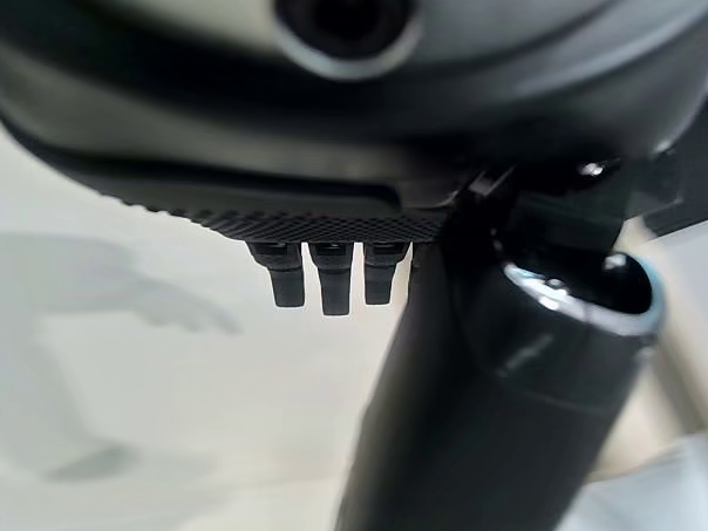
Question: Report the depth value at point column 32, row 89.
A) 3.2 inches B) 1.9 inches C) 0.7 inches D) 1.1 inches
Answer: B)

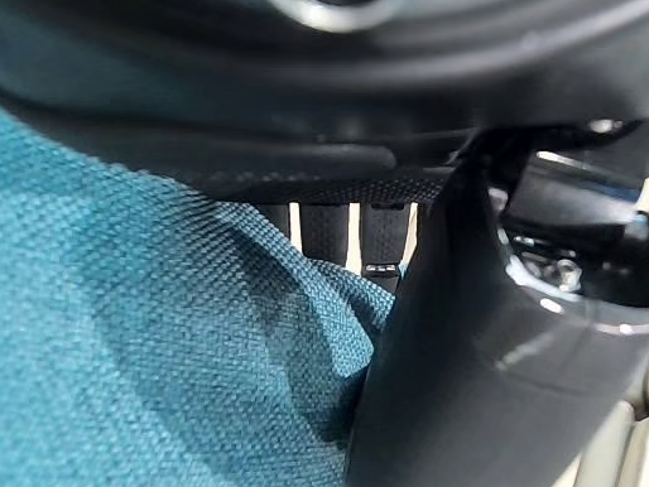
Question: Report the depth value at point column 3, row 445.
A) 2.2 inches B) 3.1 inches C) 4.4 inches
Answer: B)

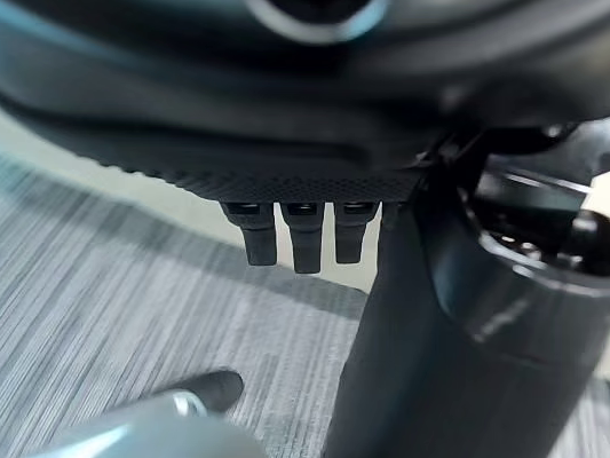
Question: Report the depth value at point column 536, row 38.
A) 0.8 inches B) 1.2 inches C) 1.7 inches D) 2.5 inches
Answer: C)

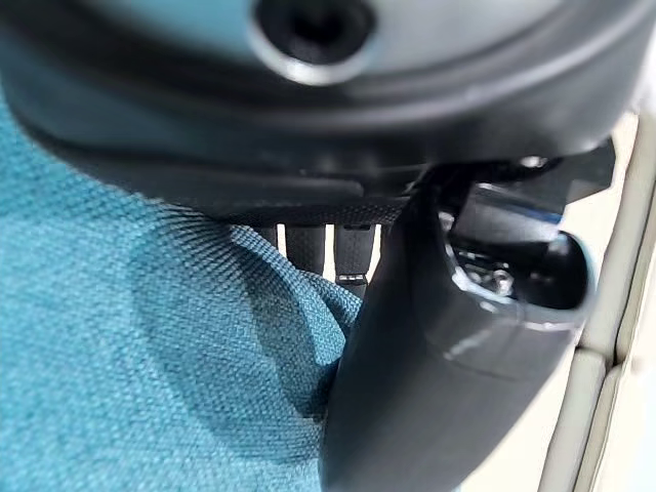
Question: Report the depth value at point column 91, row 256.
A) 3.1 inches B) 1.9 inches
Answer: A)

